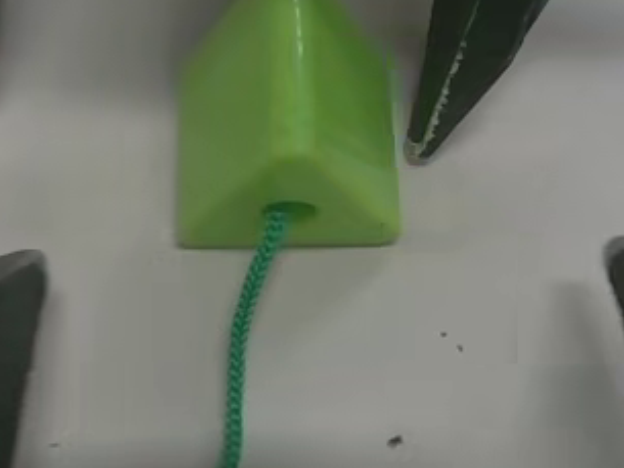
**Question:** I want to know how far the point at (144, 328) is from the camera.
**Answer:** It's about 11.3cm away.

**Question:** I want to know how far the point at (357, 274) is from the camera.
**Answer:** It's about 11.9cm away.

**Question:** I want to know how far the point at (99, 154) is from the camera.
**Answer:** It's about 12.5cm away.

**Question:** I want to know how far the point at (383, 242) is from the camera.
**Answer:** It's about 11.8cm away.

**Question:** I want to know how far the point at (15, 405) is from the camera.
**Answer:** It's about 8.5cm away.

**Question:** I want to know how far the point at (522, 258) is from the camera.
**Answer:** It's about 12.1cm away.

